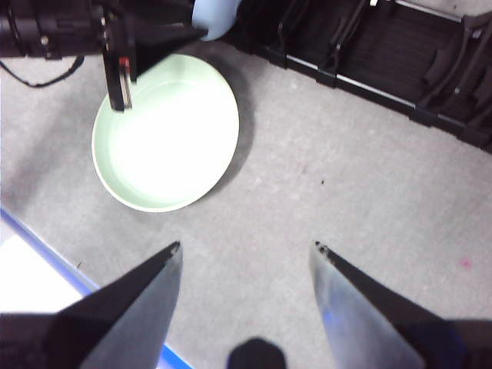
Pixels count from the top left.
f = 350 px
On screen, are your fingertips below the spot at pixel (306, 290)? No.
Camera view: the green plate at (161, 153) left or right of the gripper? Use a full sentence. Relative to the gripper, the green plate at (161, 153) is on the left.
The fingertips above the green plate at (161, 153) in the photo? No.
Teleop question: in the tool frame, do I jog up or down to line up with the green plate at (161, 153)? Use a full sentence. To aim directly at the green plate at (161, 153), the end effector must shift, in its own frame, down.
